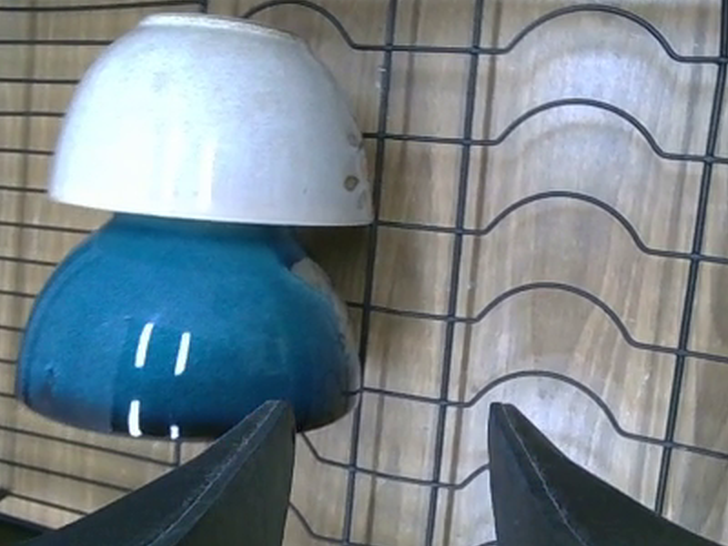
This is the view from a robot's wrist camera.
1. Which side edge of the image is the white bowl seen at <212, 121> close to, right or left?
left
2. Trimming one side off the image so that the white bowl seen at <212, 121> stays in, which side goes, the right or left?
right
